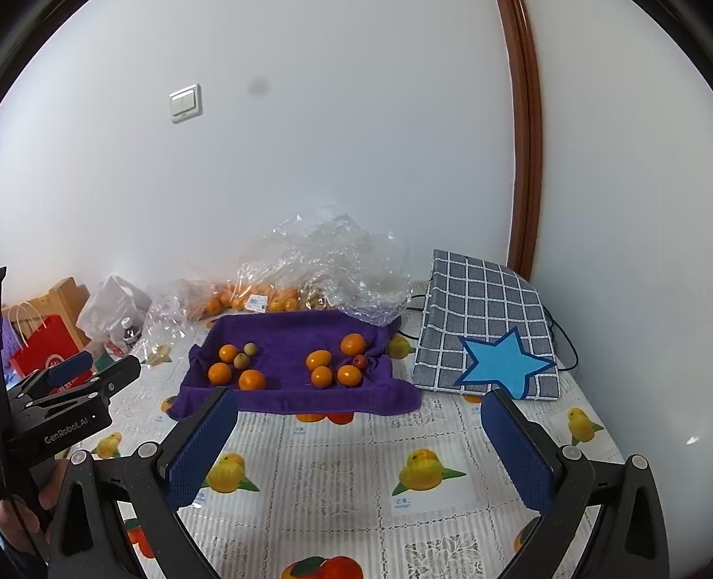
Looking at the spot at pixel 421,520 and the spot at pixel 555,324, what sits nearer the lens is the spot at pixel 421,520.
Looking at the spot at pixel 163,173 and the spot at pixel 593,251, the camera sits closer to the spot at pixel 593,251.
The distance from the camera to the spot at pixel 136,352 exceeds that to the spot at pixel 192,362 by 7.6 centimetres.
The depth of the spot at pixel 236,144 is 56.2 centimetres.
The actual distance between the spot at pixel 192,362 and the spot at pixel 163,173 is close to 50.1 centimetres.
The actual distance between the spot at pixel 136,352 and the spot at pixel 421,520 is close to 65.2 centimetres.
